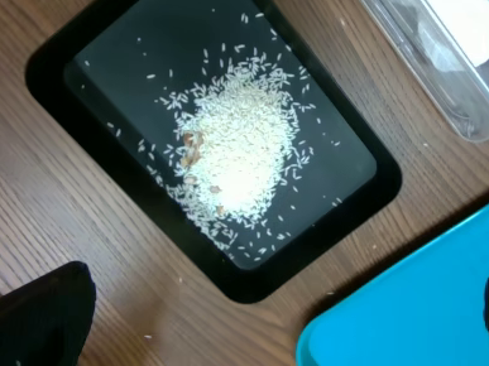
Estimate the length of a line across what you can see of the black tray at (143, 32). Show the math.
True span ~ 20.7 cm
Opposite edges: (130, 196), (306, 46)
Apparent span = sqrt((306 - 130)**2 + (196 - 46)**2) = 231 px
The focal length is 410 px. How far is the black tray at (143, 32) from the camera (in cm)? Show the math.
Distance from the camera = focal length * true span / apparent span = 410 * 20.7 / 231 = 36.7 cm
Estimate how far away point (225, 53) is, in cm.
35.1
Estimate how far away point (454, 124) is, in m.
0.380
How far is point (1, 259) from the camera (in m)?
0.375
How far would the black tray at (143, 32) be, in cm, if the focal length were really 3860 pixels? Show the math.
Distance from the camera = focal length * true span / apparent span = 3860 * 20.7 / 231 = 345.9 cm
